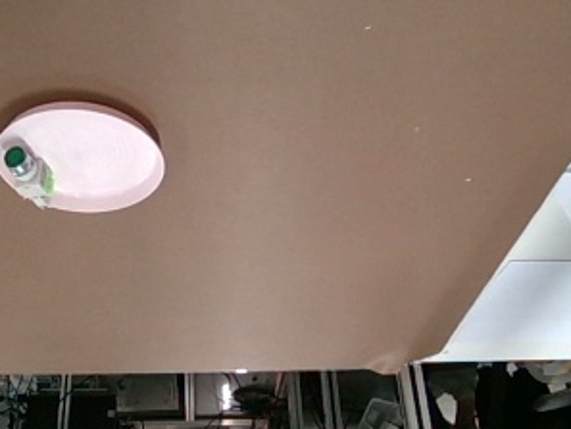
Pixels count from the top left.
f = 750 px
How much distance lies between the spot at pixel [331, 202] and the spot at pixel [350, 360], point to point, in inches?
Approximately 21.9 inches

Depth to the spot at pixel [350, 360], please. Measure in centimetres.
Approximately 142.6 centimetres

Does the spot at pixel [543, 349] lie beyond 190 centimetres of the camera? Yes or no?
No

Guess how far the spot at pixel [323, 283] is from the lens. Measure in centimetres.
Approximately 114.4 centimetres

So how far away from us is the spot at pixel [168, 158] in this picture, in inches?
Approximately 33.7 inches

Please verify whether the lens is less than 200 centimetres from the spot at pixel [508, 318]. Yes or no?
Yes

